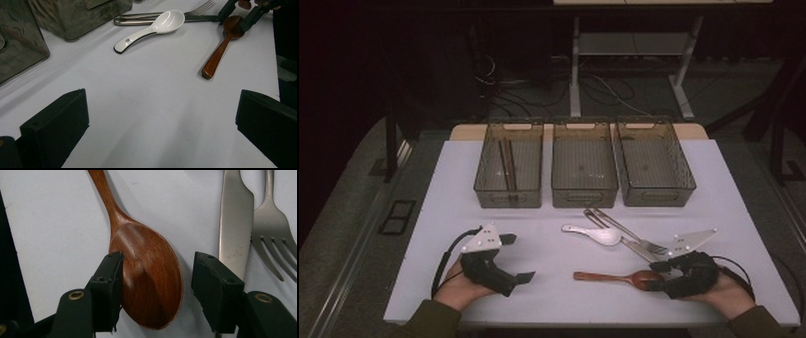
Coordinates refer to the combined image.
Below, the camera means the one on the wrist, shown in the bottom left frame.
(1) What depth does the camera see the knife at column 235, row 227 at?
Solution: 11 centimeters
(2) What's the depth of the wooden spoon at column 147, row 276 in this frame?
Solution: 8 centimeters
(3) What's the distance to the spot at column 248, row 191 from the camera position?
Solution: 12 centimeters
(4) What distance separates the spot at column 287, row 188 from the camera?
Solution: 12 centimeters
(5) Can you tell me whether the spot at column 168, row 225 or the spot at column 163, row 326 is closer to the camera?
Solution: the spot at column 163, row 326
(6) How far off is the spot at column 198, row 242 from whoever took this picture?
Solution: 12 centimeters
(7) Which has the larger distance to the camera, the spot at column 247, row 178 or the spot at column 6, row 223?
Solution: the spot at column 6, row 223
